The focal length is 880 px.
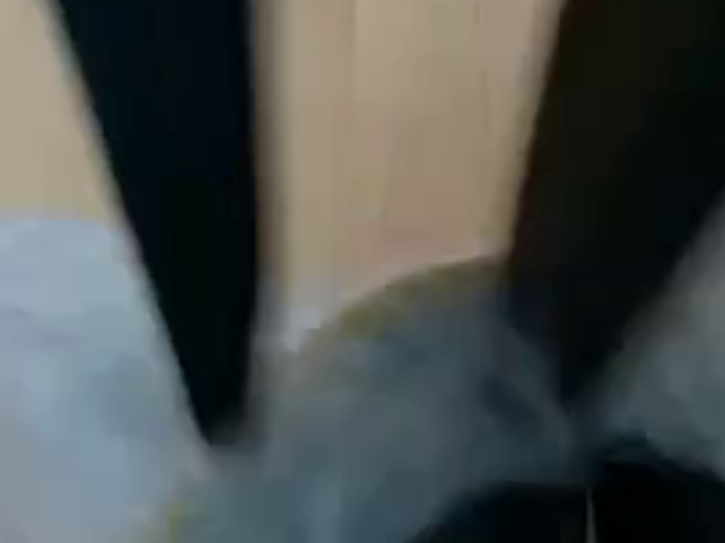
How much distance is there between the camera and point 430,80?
0.203m

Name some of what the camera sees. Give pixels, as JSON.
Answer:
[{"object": "bubble wrap", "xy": [460, 400]}]

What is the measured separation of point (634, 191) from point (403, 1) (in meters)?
0.149

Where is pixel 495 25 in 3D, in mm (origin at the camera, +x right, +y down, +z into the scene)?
(32, -58, 205)

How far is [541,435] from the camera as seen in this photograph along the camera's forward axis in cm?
8.5

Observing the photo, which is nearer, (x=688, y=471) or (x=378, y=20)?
(x=688, y=471)

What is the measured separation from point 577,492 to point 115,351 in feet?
0.456

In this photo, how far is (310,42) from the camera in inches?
8.14

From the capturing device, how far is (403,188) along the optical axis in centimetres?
19.8

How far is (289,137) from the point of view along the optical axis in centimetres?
20.3

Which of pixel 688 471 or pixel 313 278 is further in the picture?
pixel 313 278

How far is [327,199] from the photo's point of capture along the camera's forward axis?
19.9 centimetres

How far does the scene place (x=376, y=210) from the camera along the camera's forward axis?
0.198 m

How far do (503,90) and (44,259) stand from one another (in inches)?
4.17

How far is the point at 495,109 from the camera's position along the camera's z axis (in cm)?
20.1

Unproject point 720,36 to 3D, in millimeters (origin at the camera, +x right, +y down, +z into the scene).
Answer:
(25, -17, 59)

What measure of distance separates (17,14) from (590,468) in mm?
178
